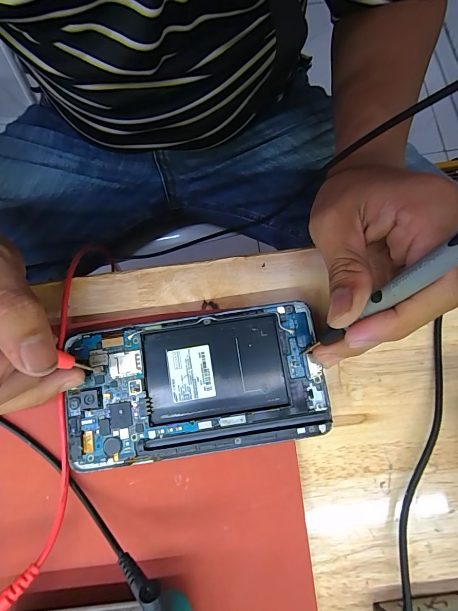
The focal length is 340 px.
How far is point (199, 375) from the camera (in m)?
0.195
